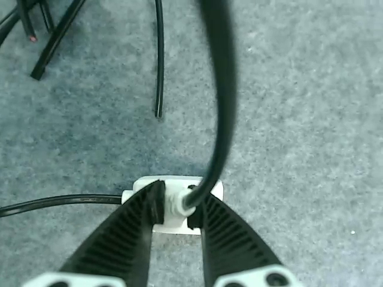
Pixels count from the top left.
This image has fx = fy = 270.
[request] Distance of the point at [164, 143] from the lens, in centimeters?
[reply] 16.0
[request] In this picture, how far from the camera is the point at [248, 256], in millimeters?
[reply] 86
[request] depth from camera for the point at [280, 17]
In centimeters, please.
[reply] 14.6
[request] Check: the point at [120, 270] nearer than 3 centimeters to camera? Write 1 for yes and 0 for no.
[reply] 0
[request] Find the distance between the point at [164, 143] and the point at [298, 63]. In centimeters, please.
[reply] 8.8
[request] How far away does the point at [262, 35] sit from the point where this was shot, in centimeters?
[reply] 14.8
